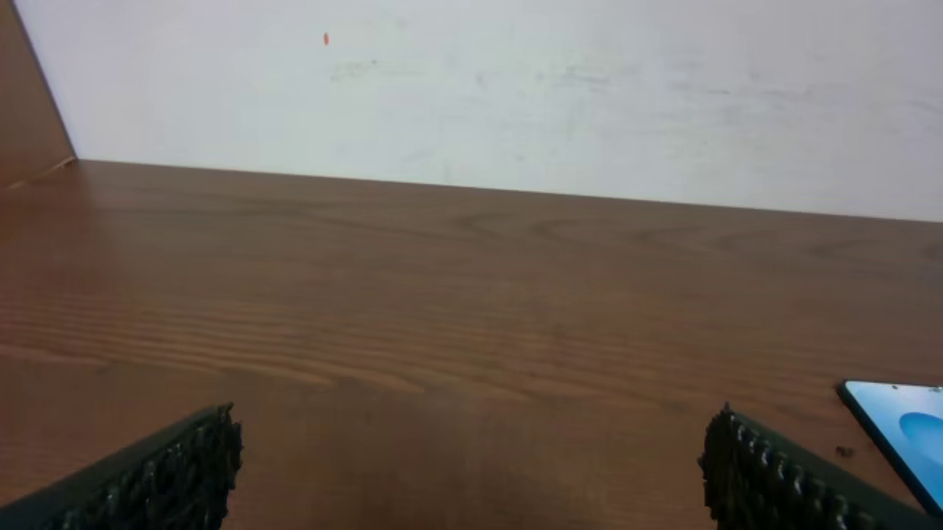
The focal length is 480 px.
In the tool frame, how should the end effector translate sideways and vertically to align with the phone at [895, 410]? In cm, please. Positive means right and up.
(28.3, -15.6)

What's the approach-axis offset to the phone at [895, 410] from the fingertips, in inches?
6.8

